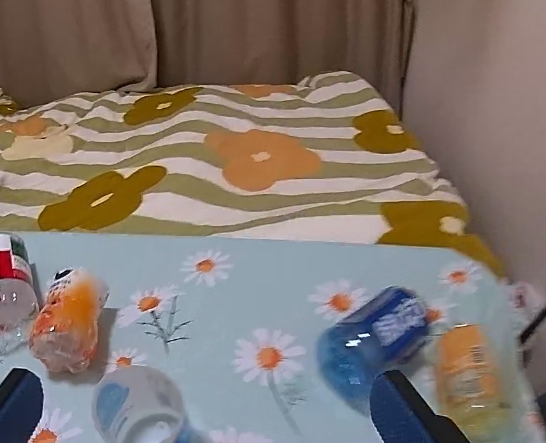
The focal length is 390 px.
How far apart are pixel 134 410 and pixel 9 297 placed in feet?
0.541

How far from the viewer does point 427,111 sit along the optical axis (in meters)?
1.260

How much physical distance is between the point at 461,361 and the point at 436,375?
33 mm

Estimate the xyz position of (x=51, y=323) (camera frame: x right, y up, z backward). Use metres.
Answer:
(-0.176, -0.080, -0.271)

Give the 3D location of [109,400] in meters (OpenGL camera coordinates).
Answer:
(-0.108, -0.121, -0.230)

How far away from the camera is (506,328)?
1.050 feet

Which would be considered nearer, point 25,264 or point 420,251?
point 25,264

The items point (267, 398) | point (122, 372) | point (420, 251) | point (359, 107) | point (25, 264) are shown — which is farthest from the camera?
point (359, 107)

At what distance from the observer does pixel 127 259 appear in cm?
41.7

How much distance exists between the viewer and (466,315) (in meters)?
0.373

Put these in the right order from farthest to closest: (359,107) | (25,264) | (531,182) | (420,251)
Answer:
(359,107), (531,182), (420,251), (25,264)

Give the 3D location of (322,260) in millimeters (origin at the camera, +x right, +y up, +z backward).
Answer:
(55, -42, -431)

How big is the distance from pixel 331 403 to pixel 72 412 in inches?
8.55

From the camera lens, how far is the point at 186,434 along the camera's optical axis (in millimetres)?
224

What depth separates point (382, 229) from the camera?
2.021 feet

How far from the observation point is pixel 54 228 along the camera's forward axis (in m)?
0.742

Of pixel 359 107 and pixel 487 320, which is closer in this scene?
pixel 487 320

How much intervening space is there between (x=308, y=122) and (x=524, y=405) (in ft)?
3.317

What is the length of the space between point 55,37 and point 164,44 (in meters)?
0.460

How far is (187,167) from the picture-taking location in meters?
0.869

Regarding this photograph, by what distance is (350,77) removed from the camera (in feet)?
4.435

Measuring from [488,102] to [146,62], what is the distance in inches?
44.92

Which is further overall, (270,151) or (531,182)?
(270,151)
